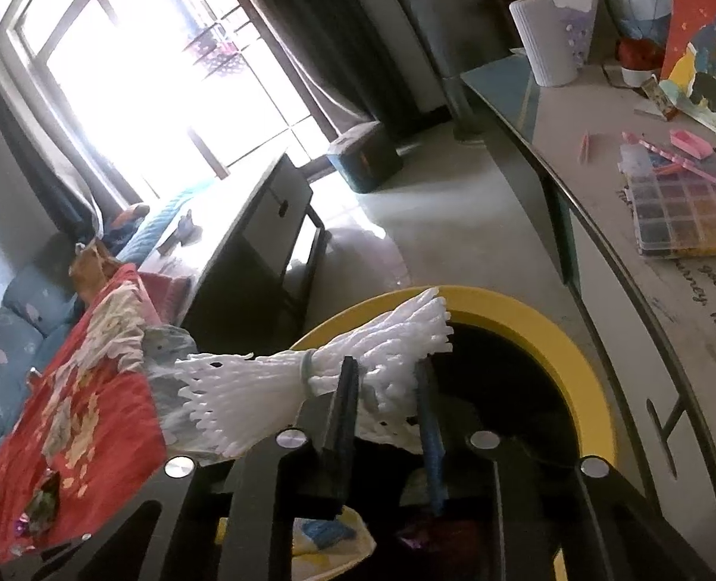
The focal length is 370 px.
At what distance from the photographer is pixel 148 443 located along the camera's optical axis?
0.227 meters

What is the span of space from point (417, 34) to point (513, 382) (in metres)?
1.579

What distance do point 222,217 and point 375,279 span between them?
0.547m

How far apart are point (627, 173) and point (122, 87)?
2821 millimetres

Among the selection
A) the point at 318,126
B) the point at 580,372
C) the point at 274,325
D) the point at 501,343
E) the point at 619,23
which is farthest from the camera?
the point at 318,126

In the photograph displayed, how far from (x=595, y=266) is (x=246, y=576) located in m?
0.487

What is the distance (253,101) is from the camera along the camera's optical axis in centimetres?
202.1

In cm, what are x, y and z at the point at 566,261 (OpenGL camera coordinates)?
(36.6, 5.0, -56.8)

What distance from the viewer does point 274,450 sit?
0.245 feet

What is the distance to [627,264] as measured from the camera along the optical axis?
26.9cm

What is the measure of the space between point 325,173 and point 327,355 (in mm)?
2154

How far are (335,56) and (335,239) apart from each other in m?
0.892

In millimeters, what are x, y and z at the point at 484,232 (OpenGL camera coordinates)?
(392, 181, -1077)

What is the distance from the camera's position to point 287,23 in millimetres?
1347

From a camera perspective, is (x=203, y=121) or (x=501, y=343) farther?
(x=203, y=121)

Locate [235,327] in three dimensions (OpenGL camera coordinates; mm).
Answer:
(-316, -98, -907)

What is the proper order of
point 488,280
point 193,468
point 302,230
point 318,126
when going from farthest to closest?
point 318,126 > point 302,230 > point 488,280 > point 193,468

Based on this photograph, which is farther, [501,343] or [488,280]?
[488,280]

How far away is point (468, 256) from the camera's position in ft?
3.422

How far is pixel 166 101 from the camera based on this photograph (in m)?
1.965

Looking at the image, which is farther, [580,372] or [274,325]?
[274,325]

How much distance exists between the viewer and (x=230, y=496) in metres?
0.068

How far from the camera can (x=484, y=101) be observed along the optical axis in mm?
718
